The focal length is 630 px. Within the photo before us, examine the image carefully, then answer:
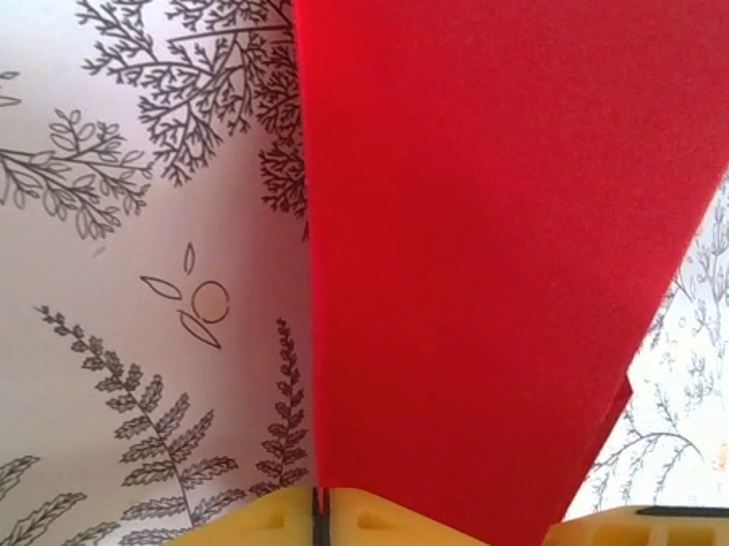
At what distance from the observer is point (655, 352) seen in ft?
0.823

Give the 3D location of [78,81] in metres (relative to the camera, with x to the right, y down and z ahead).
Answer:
(-0.042, -0.028, 0.089)

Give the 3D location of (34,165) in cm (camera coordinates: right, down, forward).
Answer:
(-4.6, -1.5, 8.5)

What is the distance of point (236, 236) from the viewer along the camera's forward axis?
11.0cm

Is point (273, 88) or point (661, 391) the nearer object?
point (273, 88)

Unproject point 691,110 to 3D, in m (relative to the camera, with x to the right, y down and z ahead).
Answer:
(0.058, -0.029, 0.117)

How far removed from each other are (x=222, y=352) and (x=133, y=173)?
0.034 metres

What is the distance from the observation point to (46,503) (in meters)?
0.087

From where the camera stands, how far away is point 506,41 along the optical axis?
11.6 centimetres

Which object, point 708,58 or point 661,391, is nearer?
point 708,58

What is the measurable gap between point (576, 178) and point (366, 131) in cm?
3.9

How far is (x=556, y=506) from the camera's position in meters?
0.125

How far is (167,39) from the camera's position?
9.9 centimetres

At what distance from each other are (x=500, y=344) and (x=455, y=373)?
10 mm

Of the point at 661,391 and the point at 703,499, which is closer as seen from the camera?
the point at 661,391

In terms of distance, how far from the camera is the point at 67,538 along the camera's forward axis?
89 millimetres

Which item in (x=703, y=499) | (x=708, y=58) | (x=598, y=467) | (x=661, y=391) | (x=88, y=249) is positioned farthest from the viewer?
(x=703, y=499)

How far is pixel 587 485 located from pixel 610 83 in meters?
0.147

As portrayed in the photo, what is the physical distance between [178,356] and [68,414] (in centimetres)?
2.0

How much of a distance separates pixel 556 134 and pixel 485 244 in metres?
0.023

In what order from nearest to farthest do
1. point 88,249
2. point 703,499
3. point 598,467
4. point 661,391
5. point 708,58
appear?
point 88,249 < point 708,58 < point 598,467 < point 661,391 < point 703,499

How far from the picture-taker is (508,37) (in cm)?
11.6

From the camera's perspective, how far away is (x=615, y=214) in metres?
0.120
